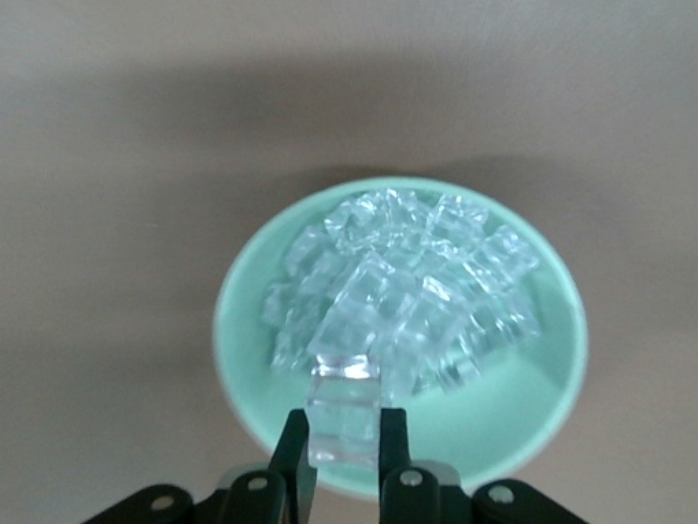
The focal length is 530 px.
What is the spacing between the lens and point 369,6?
200 mm

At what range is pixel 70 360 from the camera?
282 mm

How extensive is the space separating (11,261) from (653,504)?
1.147 ft

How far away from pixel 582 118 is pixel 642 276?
0.077 m

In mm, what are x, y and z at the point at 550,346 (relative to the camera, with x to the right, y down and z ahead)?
(78, 33, 201)

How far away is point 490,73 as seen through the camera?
204 mm

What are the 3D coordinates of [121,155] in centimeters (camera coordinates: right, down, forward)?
(-9.9, -4.7, 23.6)

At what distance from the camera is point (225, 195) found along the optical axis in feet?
0.778

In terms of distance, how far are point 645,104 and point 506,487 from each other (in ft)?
0.546

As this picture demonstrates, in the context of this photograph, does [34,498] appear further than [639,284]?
Yes

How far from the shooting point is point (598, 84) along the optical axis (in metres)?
0.200

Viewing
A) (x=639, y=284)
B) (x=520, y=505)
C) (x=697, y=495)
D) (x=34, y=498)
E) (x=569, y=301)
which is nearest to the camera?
(x=520, y=505)

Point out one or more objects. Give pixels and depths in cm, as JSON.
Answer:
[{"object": "bowl", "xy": [528, 416], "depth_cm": 20.8}]

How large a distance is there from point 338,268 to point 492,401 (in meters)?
0.086

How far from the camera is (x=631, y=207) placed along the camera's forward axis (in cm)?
21.7

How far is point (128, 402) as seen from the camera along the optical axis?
28.9cm

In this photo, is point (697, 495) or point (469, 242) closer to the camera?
point (469, 242)

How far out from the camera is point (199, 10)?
209mm
